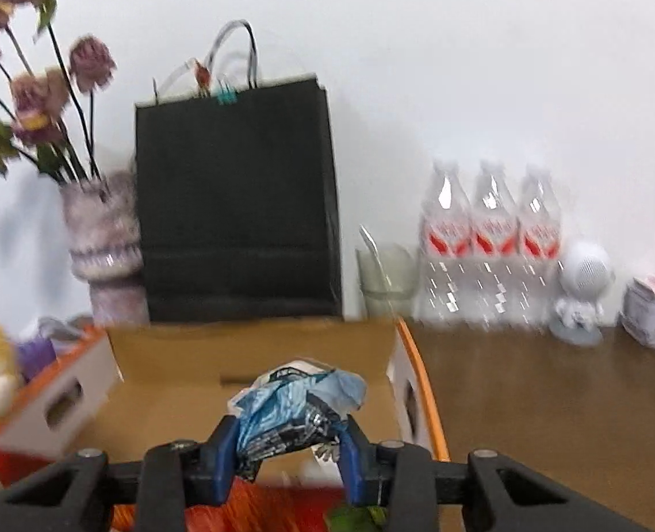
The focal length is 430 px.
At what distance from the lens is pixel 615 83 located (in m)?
0.47

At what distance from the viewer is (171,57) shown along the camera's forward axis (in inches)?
22.21

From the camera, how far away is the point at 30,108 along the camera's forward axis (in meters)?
0.40

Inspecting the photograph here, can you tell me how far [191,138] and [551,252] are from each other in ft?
1.55

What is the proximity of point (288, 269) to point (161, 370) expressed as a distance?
18.7 cm

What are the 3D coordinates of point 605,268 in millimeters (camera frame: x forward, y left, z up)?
(479, -366, 10)

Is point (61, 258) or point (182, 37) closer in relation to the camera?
point (182, 37)

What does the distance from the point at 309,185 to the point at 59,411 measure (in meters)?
0.35

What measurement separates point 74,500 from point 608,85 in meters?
0.69

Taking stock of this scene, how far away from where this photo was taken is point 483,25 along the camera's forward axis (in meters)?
0.49

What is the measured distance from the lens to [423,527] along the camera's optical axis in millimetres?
59

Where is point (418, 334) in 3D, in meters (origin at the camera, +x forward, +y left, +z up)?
(0.554, -0.122, -0.088)

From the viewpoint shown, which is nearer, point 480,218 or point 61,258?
point 480,218

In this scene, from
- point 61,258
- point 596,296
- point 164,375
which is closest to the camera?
point 164,375

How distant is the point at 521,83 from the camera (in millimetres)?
505

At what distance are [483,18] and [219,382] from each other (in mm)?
577

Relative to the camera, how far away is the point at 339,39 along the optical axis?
1.735ft

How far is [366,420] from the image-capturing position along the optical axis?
372mm

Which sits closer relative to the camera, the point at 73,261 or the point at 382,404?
the point at 382,404

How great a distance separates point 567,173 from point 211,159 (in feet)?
1.56

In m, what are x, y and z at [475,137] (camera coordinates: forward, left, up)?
(0.537, -0.200, 0.177)

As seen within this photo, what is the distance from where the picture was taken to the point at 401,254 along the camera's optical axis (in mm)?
585

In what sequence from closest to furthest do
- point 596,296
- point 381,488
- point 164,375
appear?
point 381,488 → point 164,375 → point 596,296
